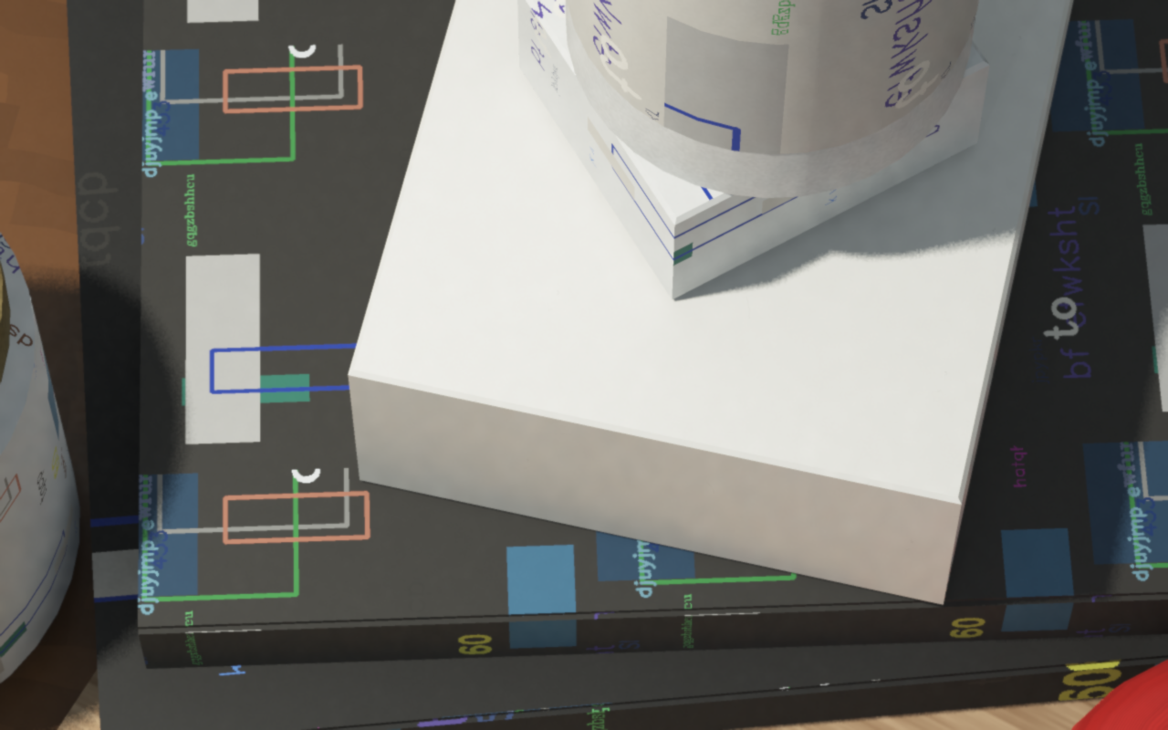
- Camera-to-point at <542, 201> range? In cm, please. Return JSON.
- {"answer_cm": 76.0}
- Looking at this photo, what's the depth of the point at <492, 450>? In cm, please. Return JSON.
- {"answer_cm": 76.0}
- does the camera sit more than 160 centimetres from the point at <1050, 366>
Return JSON.
- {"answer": false}
- From the camera, how far is the point at <365, 325>? In cm, please. Return JSON.
- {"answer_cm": 75.0}
- Could you estimate how far the point at <695, 644> is from the camera? In cm, please. Return JSON.
- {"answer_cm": 78.6}
- Is the point at <1117, 632> more distant from the camera than 200 centimetres? Return JSON.
- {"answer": false}
- Is the point at <598, 339> in excess of 32 centimetres from the lens? Return JSON.
- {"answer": true}
